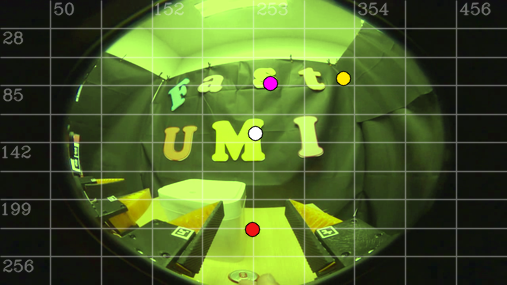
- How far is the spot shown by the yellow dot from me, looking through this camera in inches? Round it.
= 26
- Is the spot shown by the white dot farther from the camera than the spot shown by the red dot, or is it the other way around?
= spot shown by the white dot
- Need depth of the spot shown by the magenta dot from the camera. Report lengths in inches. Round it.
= 33
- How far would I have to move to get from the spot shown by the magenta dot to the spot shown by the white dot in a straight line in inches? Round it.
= 18
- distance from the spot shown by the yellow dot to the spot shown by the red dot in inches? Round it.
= 49
